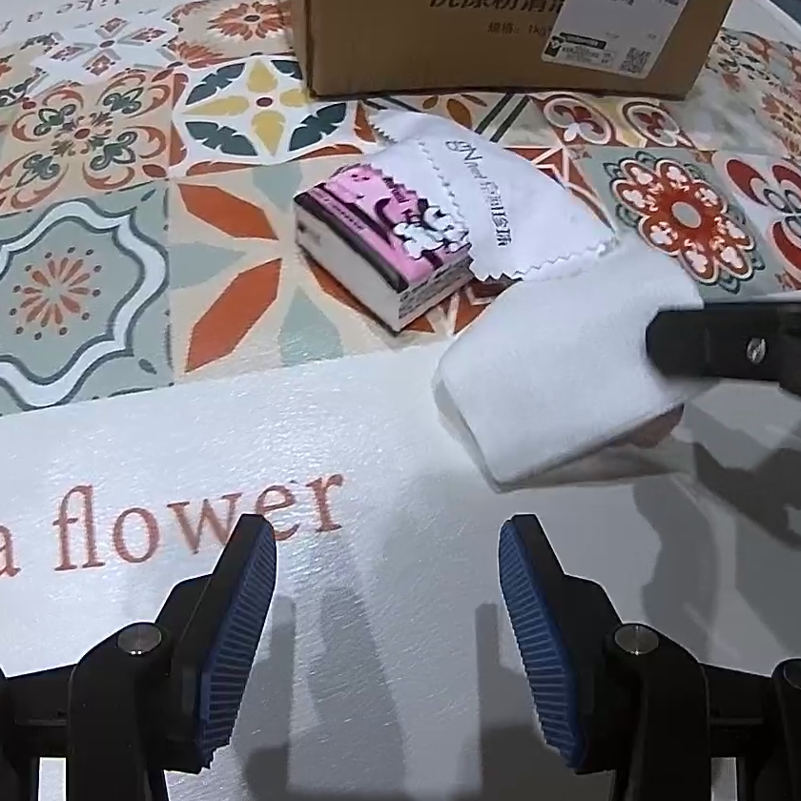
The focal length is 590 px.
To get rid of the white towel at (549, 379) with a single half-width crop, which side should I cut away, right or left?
right
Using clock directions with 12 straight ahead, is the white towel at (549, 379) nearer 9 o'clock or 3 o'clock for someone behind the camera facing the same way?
3 o'clock
